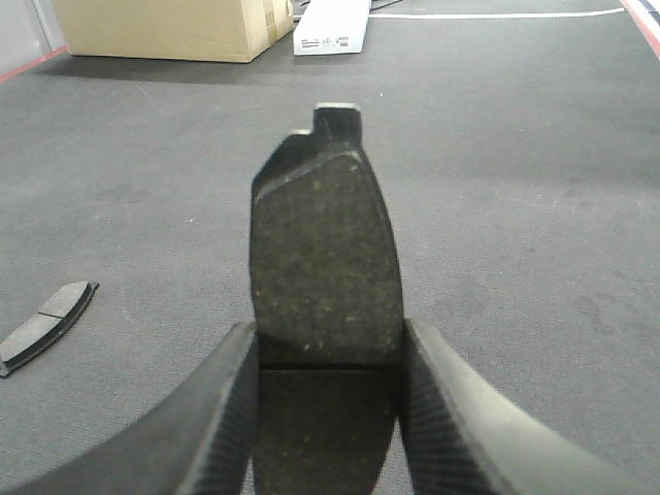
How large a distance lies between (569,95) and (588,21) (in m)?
0.42

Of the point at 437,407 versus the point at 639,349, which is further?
the point at 639,349

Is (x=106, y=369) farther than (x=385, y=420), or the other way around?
(x=106, y=369)

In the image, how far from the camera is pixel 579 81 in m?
0.85

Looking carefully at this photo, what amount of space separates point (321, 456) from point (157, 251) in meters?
0.48

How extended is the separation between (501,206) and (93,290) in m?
0.45

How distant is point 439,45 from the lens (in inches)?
41.71

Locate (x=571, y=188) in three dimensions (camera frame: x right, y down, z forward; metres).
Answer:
(0.283, -0.052, 0.598)

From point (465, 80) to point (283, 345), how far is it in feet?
2.85

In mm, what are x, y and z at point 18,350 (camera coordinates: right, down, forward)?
(-269, 102, 441)

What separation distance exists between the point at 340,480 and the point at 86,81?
1110mm

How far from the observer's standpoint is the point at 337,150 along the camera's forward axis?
0.368ft

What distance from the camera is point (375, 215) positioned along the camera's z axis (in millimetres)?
113

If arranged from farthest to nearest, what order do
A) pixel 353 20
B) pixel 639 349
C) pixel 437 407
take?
pixel 353 20
pixel 639 349
pixel 437 407

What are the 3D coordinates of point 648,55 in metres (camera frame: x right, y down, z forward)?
(0.574, -0.321, 0.922)

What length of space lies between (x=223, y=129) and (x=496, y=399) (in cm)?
77.0

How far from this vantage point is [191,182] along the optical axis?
0.68 meters

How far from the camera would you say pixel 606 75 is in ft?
2.83

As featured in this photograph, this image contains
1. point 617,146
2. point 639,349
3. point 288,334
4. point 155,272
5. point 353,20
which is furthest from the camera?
point 353,20

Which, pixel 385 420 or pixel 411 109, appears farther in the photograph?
pixel 411 109

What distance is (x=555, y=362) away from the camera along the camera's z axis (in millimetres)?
402

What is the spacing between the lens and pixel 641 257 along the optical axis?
0.49 m

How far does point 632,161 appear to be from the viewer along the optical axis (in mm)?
636
